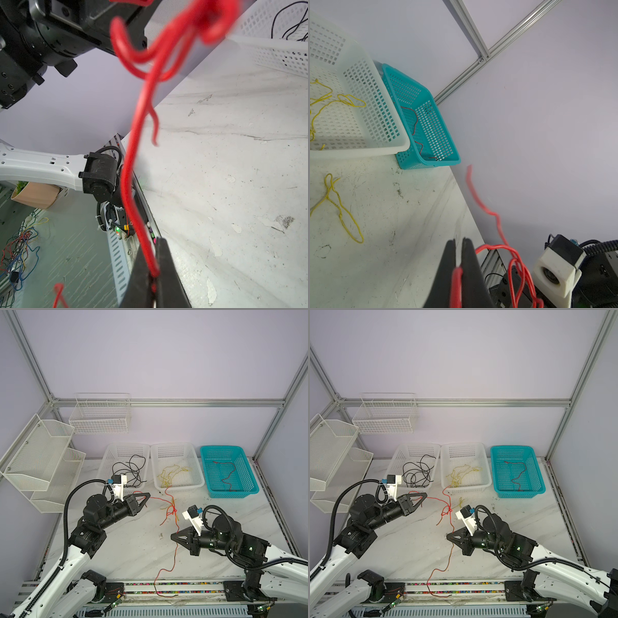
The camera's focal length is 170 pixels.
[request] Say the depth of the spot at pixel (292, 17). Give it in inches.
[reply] Around 17.4 in.
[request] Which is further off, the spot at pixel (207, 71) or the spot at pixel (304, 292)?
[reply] The spot at pixel (207, 71).
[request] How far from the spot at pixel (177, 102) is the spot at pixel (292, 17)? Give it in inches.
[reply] Around 14.0 in.
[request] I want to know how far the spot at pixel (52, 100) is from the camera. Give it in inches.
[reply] Around 22.3 in.
